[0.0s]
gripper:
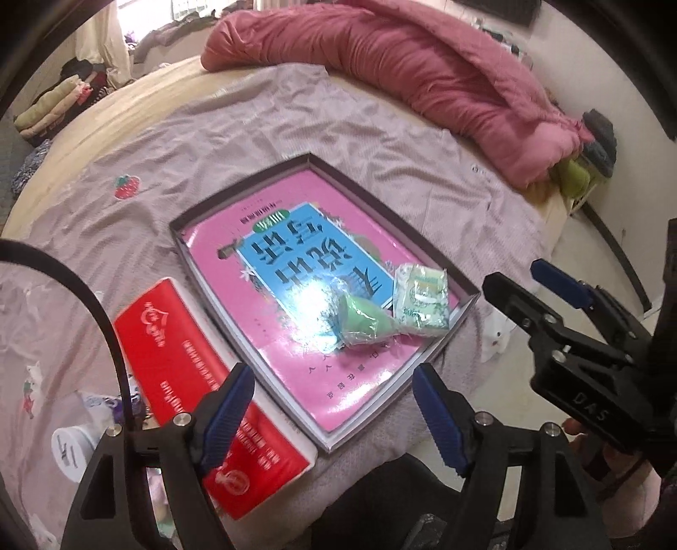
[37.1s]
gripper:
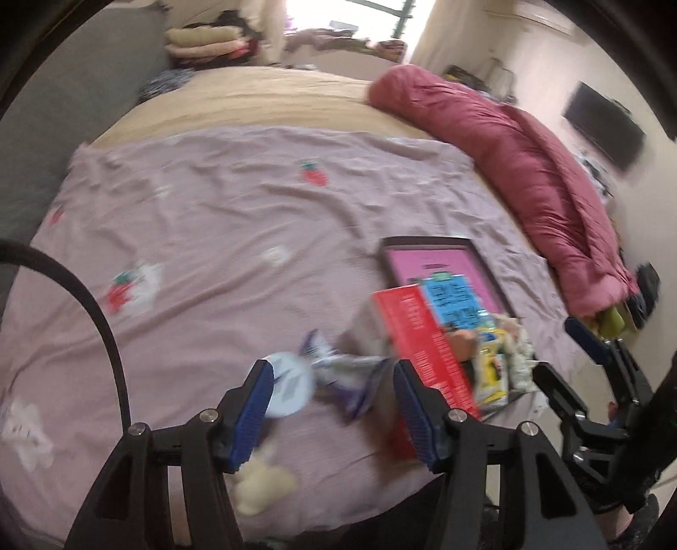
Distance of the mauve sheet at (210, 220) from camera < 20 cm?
No
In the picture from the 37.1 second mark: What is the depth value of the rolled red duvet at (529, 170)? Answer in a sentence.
The depth is 58.0 cm.
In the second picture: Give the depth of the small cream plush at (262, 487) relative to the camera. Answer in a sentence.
It's about 18.2 cm away.
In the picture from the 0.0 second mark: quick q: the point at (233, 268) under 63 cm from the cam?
Yes
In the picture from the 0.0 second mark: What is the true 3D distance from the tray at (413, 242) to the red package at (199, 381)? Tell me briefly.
Straight line: 26.4 cm.
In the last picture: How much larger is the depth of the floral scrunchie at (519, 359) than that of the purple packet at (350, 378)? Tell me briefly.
Roughly 5.1 cm.
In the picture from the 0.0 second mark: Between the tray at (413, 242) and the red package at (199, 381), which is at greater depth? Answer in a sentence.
The tray is deeper.
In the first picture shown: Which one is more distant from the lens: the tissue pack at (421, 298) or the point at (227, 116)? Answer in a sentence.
The point at (227, 116) lies farther out.
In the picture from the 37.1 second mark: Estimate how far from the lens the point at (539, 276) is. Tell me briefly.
Around 49.5 cm.
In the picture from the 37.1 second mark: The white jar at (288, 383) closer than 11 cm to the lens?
No
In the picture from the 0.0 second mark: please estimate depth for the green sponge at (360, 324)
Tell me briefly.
21.5 cm.
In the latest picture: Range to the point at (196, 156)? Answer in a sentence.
I'd say 43.8 cm.
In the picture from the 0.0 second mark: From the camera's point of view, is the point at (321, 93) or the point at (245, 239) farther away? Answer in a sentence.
The more distant is the point at (321, 93).
